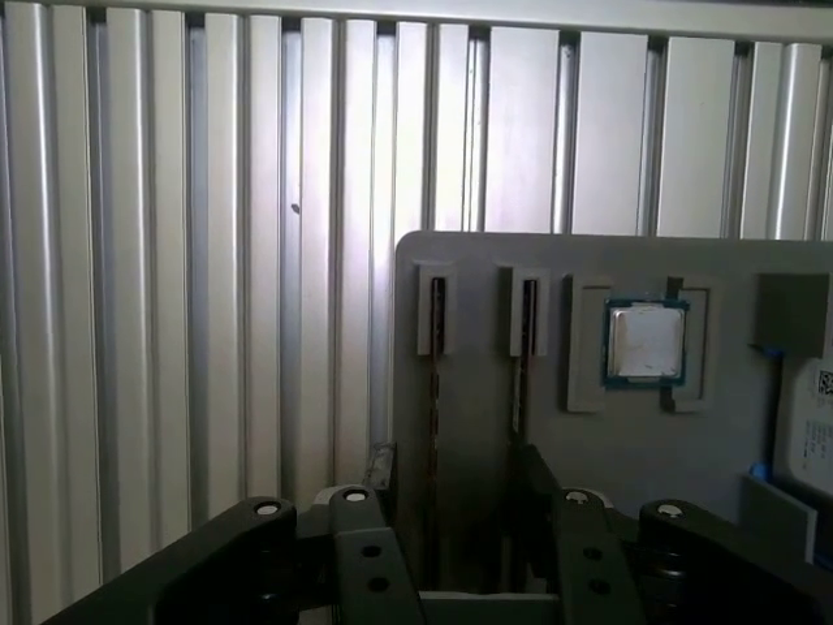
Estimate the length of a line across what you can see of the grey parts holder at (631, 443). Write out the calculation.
Real size ≈ 17.1 cm
Opposite edges: (394, 409), (770, 419)
Size in the image = √((770 - 394)² + (419 - 409)²) = 376 px
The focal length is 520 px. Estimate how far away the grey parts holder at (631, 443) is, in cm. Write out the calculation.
Distance from the camera = focal length · real size / size in the image = 520 · 17.1 / 376 = 23.6 cm
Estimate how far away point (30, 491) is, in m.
0.229
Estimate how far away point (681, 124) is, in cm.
22.5
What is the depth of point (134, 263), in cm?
22.1
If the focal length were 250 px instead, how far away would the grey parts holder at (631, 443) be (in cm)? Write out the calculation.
Distance from the camera = focal length · real size / size in the image = 250 · 17.1 / 376 = 11.4 cm
